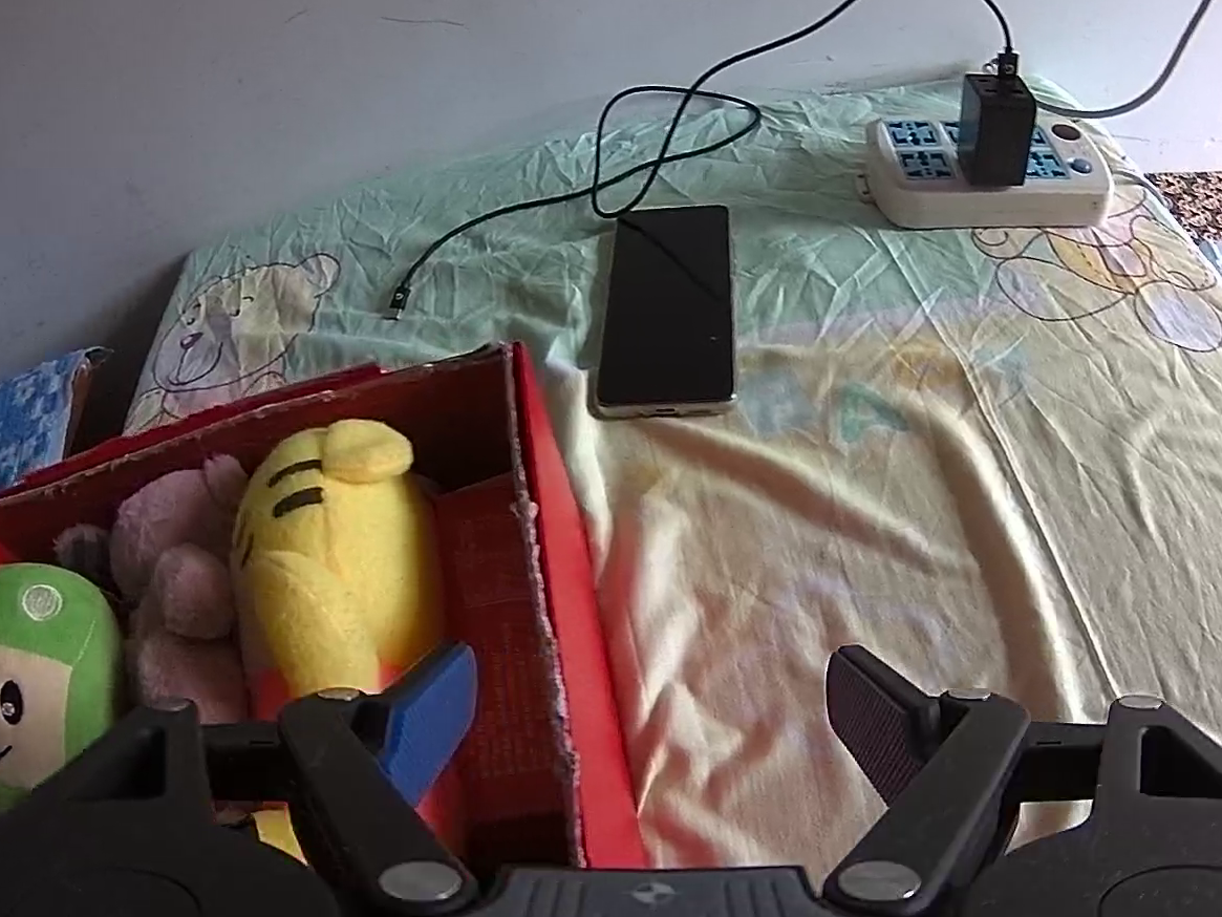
**Question:** Numbering the items starting from the image's right edge, which gets number 1, the charger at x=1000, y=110 or the phone?
**Answer:** the charger

**Question:** Going from the bottom of the image toward the top, which do you get to later: the charger or the phone?
**Answer:** the charger

**Question:** Scanning the image right to left, which of the charger or the phone would the arm reach last?
**Answer:** the phone

**Question:** If you scatter-plot the objects' pixel coordinates on matplotlib's default y-up axes without inverting them, which of the charger or the phone is plotted lower?
**Answer:** the charger

